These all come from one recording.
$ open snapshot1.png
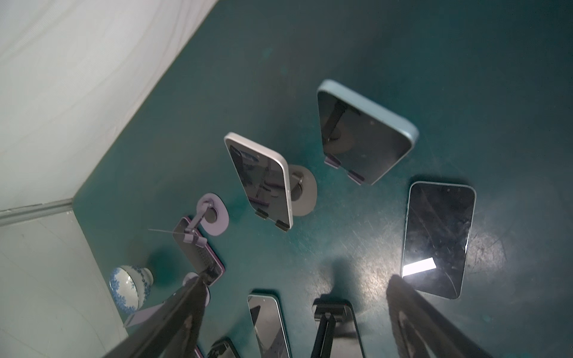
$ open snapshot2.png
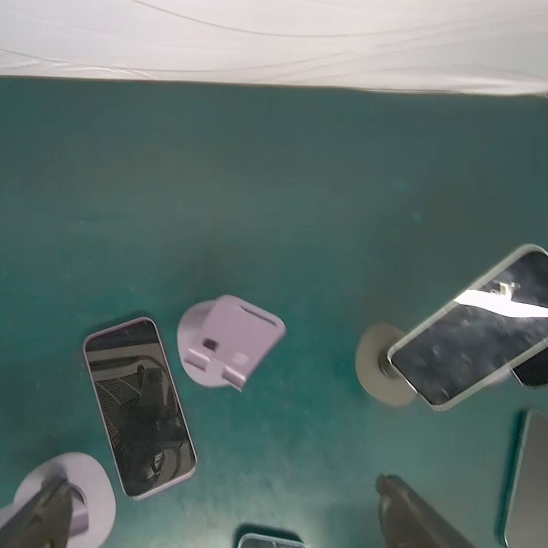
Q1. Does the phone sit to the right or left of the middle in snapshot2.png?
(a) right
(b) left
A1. b

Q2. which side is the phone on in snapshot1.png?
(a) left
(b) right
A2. b

